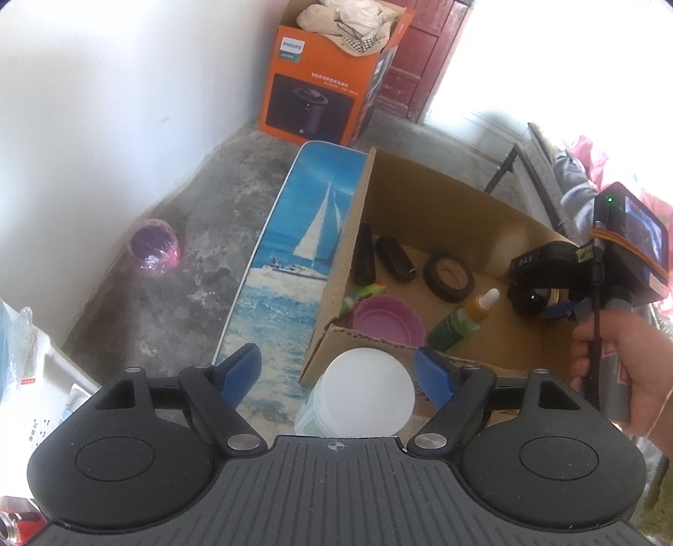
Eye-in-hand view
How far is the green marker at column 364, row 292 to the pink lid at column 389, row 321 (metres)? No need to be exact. Approximately 0.04 m.
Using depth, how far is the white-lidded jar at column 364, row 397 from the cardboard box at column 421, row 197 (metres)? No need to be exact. Approximately 0.24 m.
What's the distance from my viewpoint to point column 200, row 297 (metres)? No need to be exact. Approximately 0.77 m.
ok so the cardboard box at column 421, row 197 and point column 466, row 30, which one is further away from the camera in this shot Point column 466, row 30.
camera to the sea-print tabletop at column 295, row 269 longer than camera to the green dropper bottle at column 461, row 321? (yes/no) Yes.
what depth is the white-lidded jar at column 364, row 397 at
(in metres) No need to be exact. Approximately 0.15 m.
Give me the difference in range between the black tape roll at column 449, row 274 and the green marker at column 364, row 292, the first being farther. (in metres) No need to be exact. Approximately 0.06 m.
